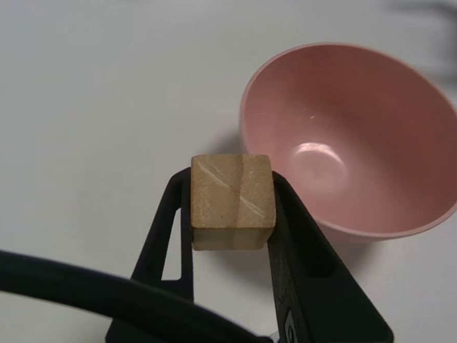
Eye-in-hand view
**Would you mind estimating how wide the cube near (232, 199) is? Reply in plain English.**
To fit around the cube near (232, 199), the fingers should spread 3.2 cm.

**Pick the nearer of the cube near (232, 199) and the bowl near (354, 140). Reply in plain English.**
Of the cube near (232, 199) and the bowl near (354, 140), nearest the camera position is the cube.

